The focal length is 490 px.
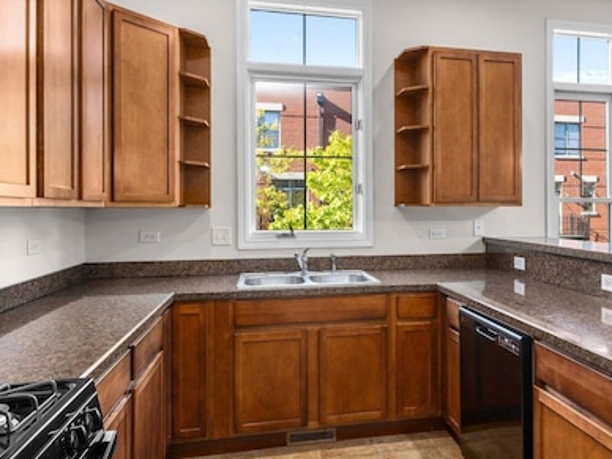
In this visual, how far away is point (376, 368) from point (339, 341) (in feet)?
0.89

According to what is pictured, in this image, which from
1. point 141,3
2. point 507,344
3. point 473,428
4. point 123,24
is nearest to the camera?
point 507,344

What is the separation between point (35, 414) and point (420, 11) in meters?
3.32

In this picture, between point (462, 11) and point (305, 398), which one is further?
point (462, 11)

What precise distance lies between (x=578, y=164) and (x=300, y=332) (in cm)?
262

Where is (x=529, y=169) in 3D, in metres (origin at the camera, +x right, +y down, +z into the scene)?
(1.73, -0.46, 3.57)

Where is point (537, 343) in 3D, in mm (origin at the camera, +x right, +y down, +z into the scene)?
(871, 428, 1764)

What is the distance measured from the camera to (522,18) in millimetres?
3516

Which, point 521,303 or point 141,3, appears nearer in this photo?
point 521,303

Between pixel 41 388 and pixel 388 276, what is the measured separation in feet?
7.01

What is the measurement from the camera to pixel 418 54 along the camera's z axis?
127 inches

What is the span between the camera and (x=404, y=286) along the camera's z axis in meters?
2.82

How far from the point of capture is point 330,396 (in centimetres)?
280

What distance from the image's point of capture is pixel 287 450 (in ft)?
9.29

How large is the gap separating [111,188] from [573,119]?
3.35 m

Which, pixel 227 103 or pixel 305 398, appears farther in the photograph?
pixel 227 103

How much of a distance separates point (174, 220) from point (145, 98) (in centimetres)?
83

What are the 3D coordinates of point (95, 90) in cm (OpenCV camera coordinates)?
(-100, -68, 251)

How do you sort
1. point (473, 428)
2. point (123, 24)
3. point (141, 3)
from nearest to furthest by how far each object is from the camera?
1. point (473, 428)
2. point (123, 24)
3. point (141, 3)

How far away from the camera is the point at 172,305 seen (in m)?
2.74

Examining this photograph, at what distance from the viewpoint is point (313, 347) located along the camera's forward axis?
2.78m

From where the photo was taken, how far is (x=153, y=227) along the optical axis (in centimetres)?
332

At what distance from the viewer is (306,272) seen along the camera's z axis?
3.27 meters
